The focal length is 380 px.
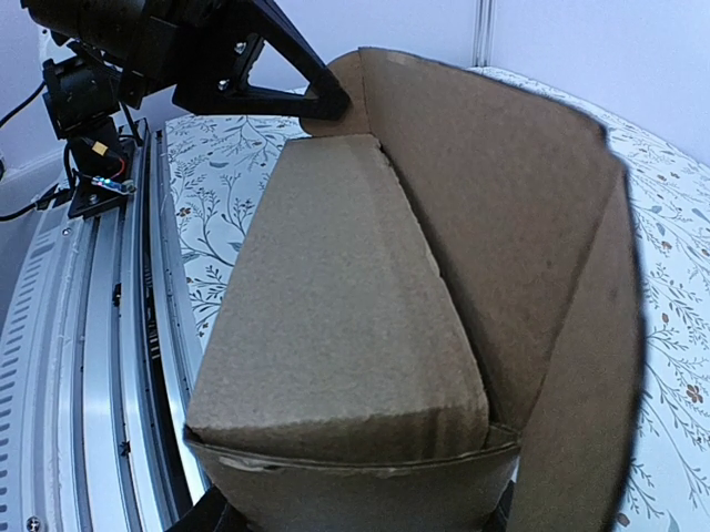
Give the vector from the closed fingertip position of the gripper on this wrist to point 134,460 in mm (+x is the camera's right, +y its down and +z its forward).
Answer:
(-113, 46, 56)

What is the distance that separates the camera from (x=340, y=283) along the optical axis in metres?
0.08

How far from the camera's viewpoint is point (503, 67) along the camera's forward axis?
739 millimetres

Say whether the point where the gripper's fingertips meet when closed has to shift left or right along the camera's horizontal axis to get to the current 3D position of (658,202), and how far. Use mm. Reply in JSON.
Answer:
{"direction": "right", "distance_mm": 326}

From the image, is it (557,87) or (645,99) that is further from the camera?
(557,87)

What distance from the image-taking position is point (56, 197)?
1.191ft

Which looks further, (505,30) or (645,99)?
(505,30)

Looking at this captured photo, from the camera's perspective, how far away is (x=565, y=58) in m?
0.59

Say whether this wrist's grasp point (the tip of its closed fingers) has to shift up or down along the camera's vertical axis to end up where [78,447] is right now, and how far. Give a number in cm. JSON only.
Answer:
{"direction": "down", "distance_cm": 4.7}

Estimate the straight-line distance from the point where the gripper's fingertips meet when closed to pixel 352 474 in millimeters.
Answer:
44

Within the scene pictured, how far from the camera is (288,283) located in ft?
0.26

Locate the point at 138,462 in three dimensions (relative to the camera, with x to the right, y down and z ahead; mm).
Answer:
(-109, 100, 149)

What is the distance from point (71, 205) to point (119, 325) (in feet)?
0.69

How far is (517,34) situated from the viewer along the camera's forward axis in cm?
66.3

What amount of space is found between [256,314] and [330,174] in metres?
0.07

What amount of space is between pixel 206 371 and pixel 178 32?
0.14 m

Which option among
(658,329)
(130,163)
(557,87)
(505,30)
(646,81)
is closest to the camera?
(658,329)

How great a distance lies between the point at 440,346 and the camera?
0.07 meters

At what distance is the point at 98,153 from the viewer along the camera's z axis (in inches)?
13.40

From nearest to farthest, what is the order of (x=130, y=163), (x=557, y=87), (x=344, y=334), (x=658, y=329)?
(x=344, y=334)
(x=658, y=329)
(x=130, y=163)
(x=557, y=87)

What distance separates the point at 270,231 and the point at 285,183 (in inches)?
1.35

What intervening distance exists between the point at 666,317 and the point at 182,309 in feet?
1.09

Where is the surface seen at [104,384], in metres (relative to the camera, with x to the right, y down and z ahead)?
(-0.148, 0.071, 0.181)

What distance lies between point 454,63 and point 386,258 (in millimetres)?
846

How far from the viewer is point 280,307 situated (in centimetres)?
7.4

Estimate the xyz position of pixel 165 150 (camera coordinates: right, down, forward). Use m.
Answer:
(-0.250, -0.148, 0.438)

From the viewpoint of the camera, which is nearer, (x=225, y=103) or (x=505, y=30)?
(x=225, y=103)
